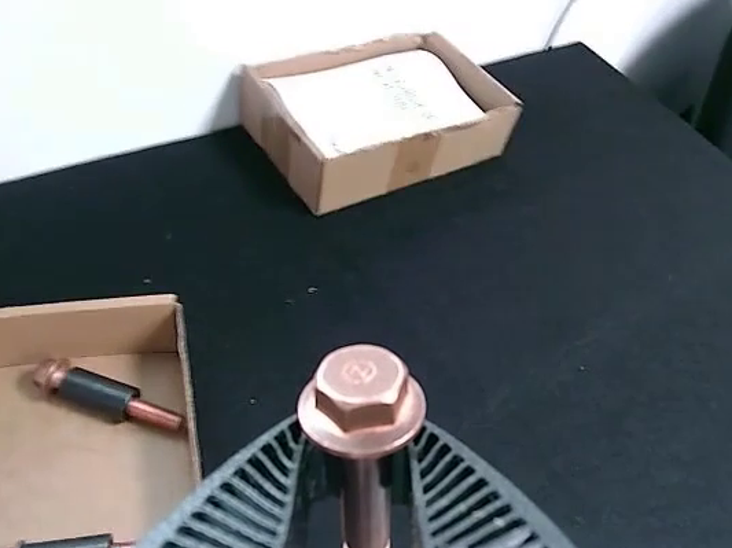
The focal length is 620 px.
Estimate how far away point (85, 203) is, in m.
0.465
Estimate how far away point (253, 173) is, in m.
0.516
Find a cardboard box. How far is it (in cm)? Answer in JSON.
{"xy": [331, 184], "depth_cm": 47.1}
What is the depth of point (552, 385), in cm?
42.3
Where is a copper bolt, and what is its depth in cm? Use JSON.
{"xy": [361, 405], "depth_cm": 11.0}
